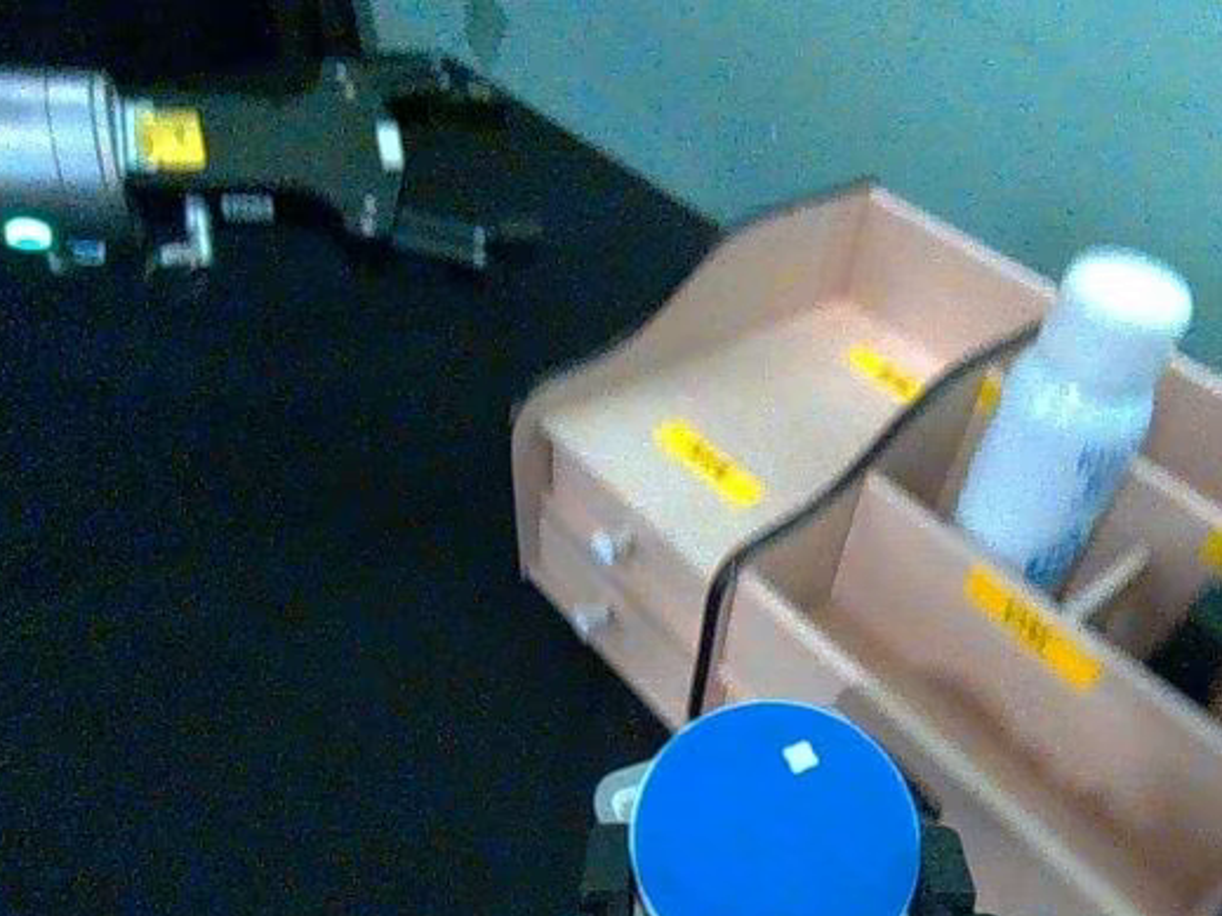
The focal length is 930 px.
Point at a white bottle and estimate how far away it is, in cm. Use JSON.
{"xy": [1063, 436], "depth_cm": 26.5}
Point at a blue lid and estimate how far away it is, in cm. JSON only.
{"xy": [775, 825], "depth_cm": 15.0}
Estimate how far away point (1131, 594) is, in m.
0.326
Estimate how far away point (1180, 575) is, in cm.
30.8
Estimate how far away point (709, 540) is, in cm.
31.7
